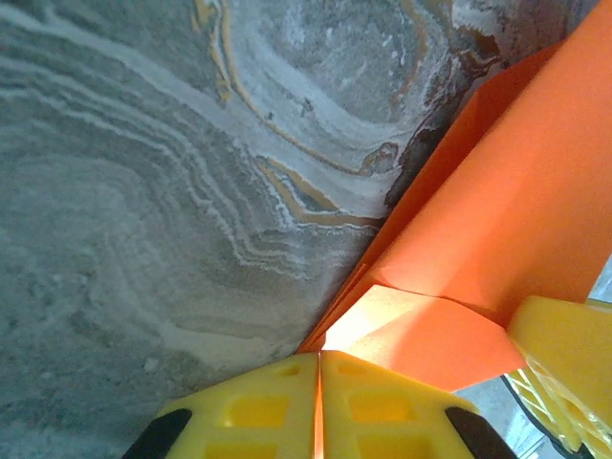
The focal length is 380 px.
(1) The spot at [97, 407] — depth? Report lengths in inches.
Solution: 2.4 inches.
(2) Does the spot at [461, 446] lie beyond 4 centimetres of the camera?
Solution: Yes.
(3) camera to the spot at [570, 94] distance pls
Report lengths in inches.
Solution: 3.2 inches.
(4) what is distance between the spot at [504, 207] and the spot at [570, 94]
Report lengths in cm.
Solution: 2.8 centimetres.
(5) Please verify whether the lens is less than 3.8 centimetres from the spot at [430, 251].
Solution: No.
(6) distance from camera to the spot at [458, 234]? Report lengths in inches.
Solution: 3.6 inches.
